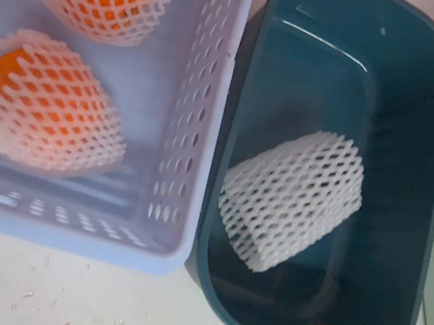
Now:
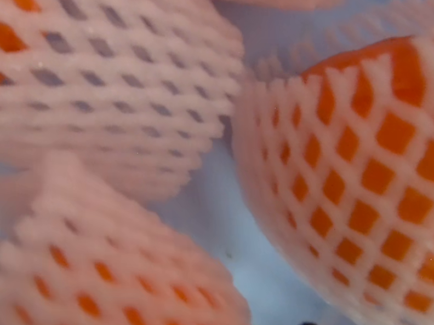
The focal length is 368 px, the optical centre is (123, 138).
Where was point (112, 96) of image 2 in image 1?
out of view
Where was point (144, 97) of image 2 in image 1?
out of view
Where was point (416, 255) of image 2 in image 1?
out of view
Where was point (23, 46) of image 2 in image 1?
out of view
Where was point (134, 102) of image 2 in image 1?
out of view
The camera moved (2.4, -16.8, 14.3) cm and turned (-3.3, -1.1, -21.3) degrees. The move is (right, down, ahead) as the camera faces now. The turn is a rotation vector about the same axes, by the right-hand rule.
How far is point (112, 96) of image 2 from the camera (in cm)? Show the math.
Match in image 1: out of view, so can't triangulate
Depth ≈ 8.0 cm
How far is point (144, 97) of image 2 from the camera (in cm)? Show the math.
Match in image 1: out of view, so can't triangulate
Depth ≈ 8.2 cm
